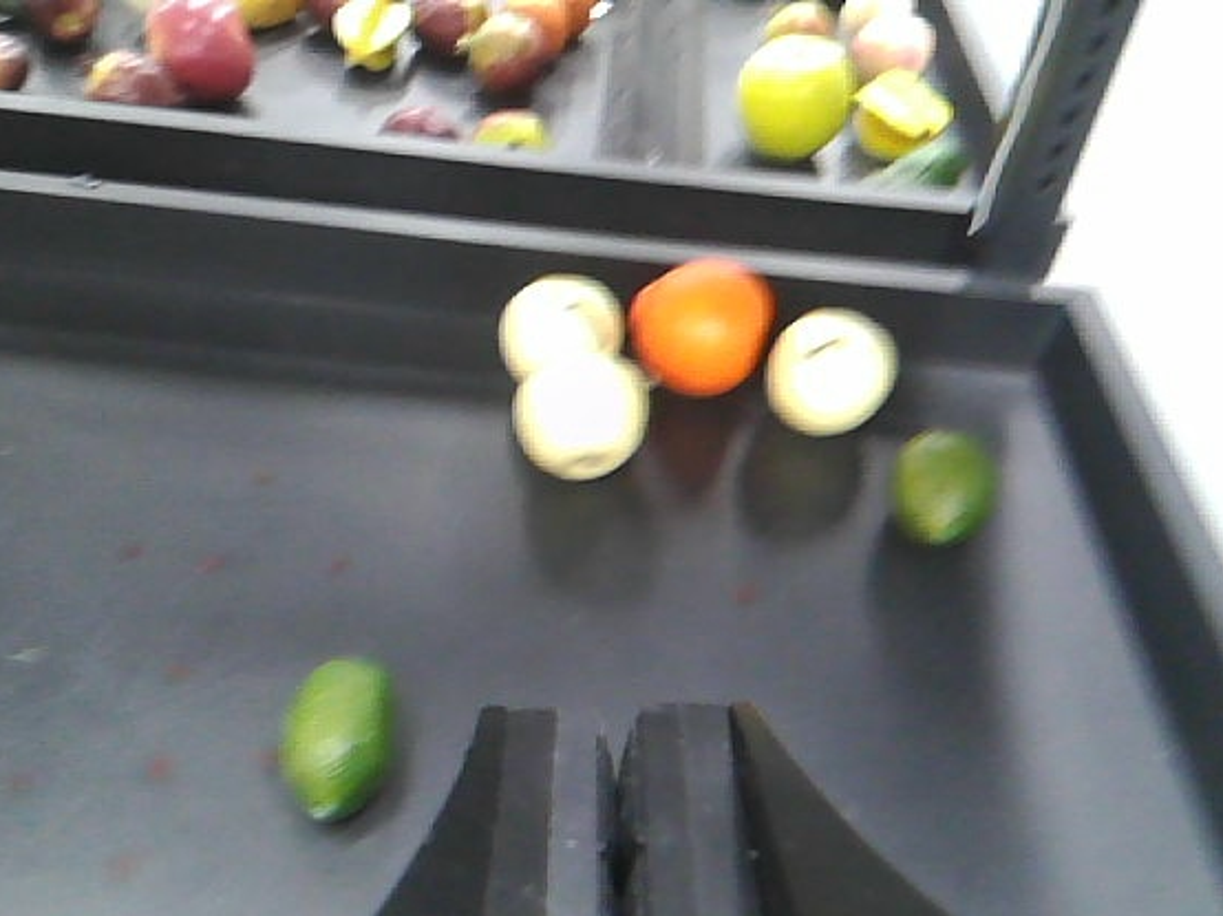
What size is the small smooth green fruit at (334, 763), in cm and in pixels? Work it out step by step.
Real size ≈ 7.8 cm
Opposite edges: (332, 820), (340, 659)
Size in pixels = √((340 − 332)² + (820 − 659)²) = 161 px
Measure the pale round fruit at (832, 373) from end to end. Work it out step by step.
Real size ≈ 8.8 cm
Opposite edges: (767, 373), (897, 373)
Size in pixels = 897 − 767 = 130 px
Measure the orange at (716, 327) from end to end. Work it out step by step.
Real size ≈ 9.6 cm
Opposite edges: (630, 327), (769, 327)
Size in pixels = 769 − 630 = 139 px
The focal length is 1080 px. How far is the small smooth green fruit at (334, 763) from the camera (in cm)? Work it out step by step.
Distance from the camera = focal length × real size ÷ size in pixels = 1080 × 7.8 ÷ 161 = 52.3 cm
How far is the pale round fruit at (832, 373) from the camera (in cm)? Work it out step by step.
Distance from the camera = focal length × real size ÷ size in pixels = 1080 × 8.8 ÷ 130 = 73.1 cm
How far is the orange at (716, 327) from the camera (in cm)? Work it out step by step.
Distance from the camera = focal length × real size ÷ size in pixels = 1080 × 9.6 ÷ 139 = 74.6 cm
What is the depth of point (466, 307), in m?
0.835
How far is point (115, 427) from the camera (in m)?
0.717
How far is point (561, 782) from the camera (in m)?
0.103
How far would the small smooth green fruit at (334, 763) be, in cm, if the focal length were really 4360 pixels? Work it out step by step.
Distance from the camera = focal length × real size ÷ size in pixels = 4360 × 7.8 ÷ 161 = 211.2 cm
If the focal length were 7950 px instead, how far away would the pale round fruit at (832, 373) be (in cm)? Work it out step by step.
Distance from the camera = focal length × real size ÷ size in pixels = 7950 × 8.8 ÷ 130 = 538.2 cm
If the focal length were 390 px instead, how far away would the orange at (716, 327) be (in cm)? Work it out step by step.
Distance from the camera = focal length × real size ÷ size in pixels = 390 × 9.6 ÷ 139 = 26.9 cm
